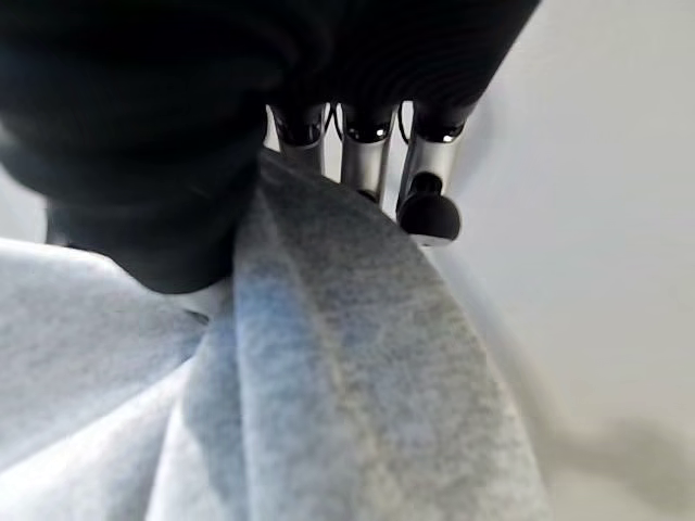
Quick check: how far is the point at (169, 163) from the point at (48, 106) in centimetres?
1.7 centimeters
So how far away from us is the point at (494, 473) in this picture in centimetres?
6.4 centimeters
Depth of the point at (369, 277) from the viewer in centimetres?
8.1 centimeters
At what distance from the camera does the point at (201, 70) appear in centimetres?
5.0 centimeters
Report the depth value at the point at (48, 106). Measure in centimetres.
4.7 centimeters
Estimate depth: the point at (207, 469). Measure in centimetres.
6.6 centimeters
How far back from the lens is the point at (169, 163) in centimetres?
5.8 centimeters
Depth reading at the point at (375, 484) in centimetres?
5.9 centimeters
